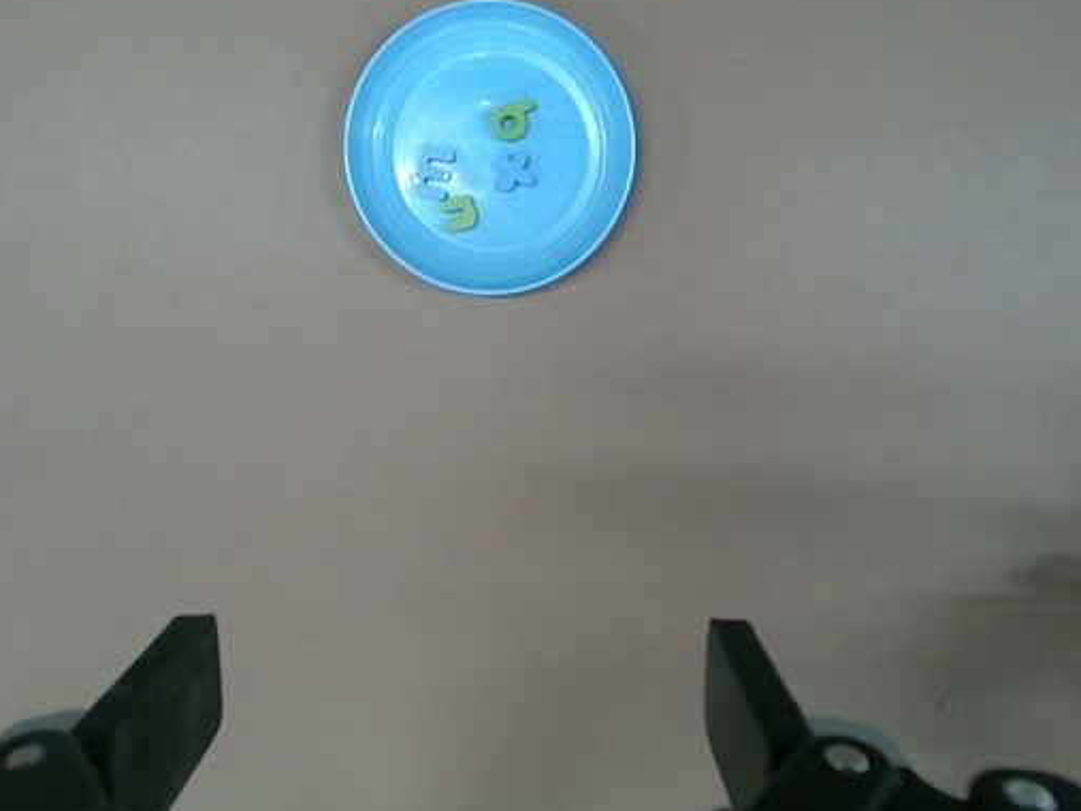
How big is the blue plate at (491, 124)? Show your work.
Actual span ≈ 19.7 cm
Opposite edges: (490, 1), (490, 293)
Apparent span = 293 - 1 = 292 px
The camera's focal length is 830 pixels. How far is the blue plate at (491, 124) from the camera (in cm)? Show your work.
Distance from the camera = focal length * actual span / apparent span = 830 * 19.7 / 292 = 56.0 cm
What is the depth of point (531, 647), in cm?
62.7
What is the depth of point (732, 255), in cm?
59.8
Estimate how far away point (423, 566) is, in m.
0.619
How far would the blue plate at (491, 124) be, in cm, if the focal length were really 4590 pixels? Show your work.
Distance from the camera = focal length * actual span / apparent span = 4590 * 19.7 / 292 = 309.7 cm
